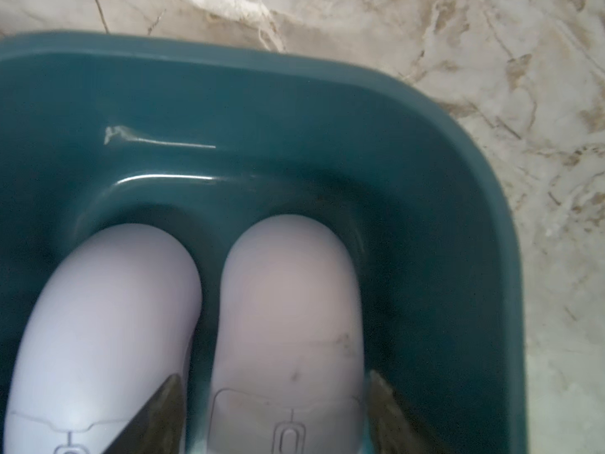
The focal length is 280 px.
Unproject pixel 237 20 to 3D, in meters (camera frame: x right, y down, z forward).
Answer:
(-0.034, -0.098, 0.142)

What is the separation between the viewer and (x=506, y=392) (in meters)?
0.072

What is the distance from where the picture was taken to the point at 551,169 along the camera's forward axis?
161mm

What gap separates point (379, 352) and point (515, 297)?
0.204ft

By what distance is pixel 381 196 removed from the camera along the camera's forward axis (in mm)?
115

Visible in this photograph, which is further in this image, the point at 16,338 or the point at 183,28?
the point at 183,28

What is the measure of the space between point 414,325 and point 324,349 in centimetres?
3.7

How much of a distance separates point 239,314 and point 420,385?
0.067 metres

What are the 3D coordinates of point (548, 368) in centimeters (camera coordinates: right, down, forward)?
(11.9, 6.5, 14.8)

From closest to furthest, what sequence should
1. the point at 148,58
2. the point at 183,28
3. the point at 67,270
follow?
1. the point at 148,58
2. the point at 67,270
3. the point at 183,28

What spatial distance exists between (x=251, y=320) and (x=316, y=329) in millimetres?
22

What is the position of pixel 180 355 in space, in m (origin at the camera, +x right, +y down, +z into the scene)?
(-0.044, 0.043, 0.096)

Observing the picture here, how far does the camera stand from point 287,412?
0.086m

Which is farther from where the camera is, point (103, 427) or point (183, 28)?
point (183, 28)

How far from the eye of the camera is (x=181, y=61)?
0.070 m

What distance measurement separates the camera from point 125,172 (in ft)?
0.369

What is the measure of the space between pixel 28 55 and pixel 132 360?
0.275 ft

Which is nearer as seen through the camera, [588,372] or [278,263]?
[278,263]

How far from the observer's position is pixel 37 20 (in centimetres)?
12.5

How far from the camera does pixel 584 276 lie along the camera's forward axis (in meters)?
0.157

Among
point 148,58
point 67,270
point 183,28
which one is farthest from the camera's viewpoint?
point 183,28

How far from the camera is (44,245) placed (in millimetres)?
99

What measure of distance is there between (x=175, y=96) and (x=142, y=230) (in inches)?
2.05
